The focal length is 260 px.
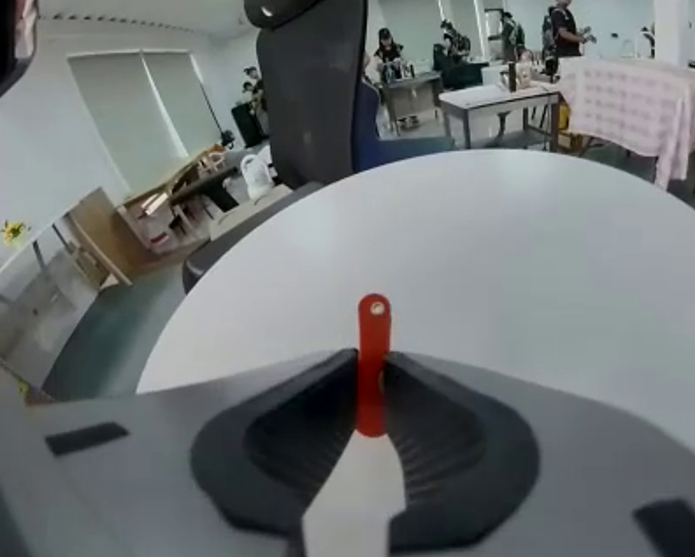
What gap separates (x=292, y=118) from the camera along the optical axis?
638 millimetres

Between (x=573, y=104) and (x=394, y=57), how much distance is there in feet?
9.922

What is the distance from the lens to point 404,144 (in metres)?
1.041

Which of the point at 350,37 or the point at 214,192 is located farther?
the point at 214,192

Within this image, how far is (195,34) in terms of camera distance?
367.0cm

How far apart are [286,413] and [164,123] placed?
522.7 cm

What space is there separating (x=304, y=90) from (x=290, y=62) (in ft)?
0.353

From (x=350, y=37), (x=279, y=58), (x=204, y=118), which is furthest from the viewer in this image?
(x=204, y=118)

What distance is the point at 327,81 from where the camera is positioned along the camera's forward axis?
0.470 meters

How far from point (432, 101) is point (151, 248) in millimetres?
4273

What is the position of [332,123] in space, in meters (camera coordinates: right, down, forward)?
(-0.040, -0.333, 0.516)

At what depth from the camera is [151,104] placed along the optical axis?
3170mm

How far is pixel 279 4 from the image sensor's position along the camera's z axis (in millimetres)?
428

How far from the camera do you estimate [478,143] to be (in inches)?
55.72

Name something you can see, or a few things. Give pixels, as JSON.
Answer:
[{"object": "red utility knife", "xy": [372, 368]}, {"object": "round white table", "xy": [564, 269]}]

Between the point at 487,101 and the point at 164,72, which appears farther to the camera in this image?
the point at 164,72

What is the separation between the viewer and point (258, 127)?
5879mm

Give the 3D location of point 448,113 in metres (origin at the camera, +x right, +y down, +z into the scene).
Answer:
(0.610, -1.003, 1.343)
